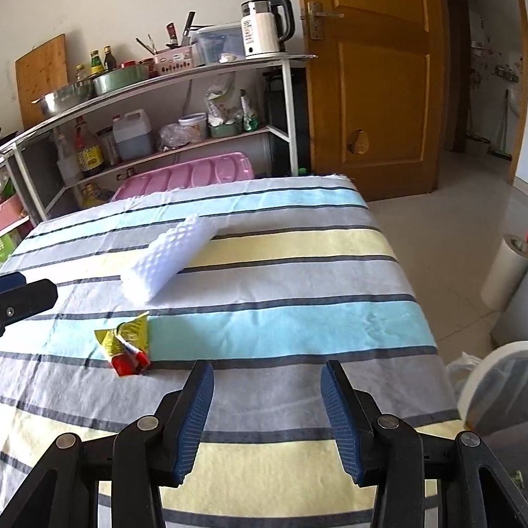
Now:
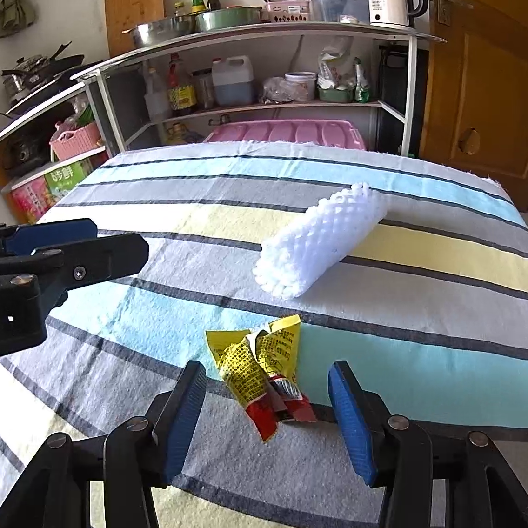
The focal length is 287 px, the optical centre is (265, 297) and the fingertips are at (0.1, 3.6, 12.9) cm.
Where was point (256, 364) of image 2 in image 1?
[119, 341]
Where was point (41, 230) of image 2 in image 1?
out of view
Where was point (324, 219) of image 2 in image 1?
[160, 247]
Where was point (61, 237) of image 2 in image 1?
out of view
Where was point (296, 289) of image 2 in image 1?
[147, 296]
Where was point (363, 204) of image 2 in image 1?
[191, 230]
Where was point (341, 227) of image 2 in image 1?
[173, 249]
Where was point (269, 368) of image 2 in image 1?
[126, 342]
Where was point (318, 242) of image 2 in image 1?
[155, 263]
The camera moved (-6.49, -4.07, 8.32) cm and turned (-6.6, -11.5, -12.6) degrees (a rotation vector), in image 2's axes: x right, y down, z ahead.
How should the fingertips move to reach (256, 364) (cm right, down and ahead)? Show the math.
In image 1: (119, 341)
Lens distortion: significant, but it mostly cancels in the depth
With the camera's turn undone = (119, 341) rotated by (6.6, 11.5, 12.6) degrees = (184, 282)
Shift in y = 282 - 364 = -82 px
Pixels from centre = 282 - 297 = -15 px
Depth = (focal length * move down - pixels from centre * move ahead) / shift = (287 * (-4.07) - (-15) * 8.32) / (-82) = (-1168.09 - (-124.8)) / (-82) = -1043.29 / (-82) = 12.7 cm
Right of the camera = (x - centre x) * depth / focal length = (256 - 265) * 12.7 / 287 = -0.4 cm
Down from the camera = (y - centre y) * depth / focal length = (364 - 297) * 12.7 / 287 = 3.0 cm
From the fingertips = (right, down, depth) - fingertips = (-0.4, 3.0, 12.7) - (0.1, 3.6, 12.9) = (-0.5, -0.6, -0.2) cm
Is that point where the fingertips would close? yes
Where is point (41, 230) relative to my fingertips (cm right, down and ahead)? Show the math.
In image 1: out of view, so can't triangulate
Estimated depth: about 12.0 cm
Right of the camera: about -12.4 cm
Down from the camera: about -3.7 cm
From the fingertips = (right, down, depth) - fingertips = (-12.4, -3.7, 12.0) - (0.1, 3.6, 12.9) = (-12.5, -7.3, -0.9) cm
Is that point where the fingertips would close? no
